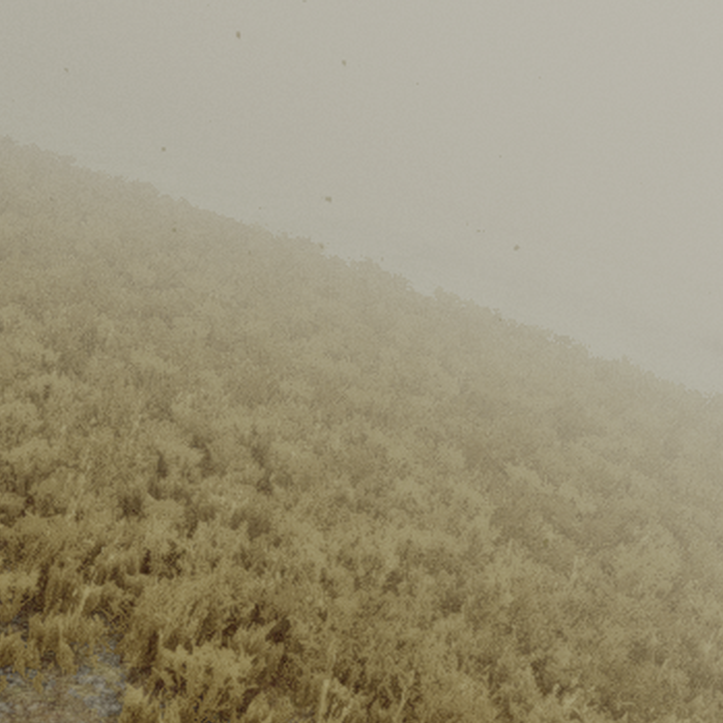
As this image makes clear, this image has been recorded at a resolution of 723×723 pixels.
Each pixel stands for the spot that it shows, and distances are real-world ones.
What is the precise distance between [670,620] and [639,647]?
1.34ft

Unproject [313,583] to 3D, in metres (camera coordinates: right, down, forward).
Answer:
(-0.39, 1.83, 5.46)

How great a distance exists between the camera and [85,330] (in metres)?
9.18

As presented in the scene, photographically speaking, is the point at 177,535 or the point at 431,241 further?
the point at 431,241

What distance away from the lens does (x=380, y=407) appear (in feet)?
31.0

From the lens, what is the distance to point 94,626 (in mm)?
4568

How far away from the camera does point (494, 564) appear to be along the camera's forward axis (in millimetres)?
6730

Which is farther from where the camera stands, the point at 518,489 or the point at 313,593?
the point at 518,489

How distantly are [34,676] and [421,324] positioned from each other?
38.5ft

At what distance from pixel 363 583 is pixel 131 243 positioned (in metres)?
11.7

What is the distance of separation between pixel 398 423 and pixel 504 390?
11.0ft

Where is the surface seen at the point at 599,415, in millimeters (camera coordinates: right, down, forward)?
(4522, 1024, 12520)

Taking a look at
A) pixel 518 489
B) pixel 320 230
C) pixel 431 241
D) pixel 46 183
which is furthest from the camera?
pixel 431 241

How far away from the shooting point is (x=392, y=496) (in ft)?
24.3

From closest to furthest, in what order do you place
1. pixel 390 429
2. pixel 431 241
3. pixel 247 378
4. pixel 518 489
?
pixel 518 489 < pixel 247 378 < pixel 390 429 < pixel 431 241

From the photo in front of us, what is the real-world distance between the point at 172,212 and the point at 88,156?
44.5ft

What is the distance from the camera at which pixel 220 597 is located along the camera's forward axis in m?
5.05

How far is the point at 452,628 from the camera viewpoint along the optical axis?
5.44 m

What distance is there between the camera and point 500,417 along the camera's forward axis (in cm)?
1136

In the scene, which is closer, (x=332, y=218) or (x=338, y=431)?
(x=338, y=431)

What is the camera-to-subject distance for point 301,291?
1482 cm
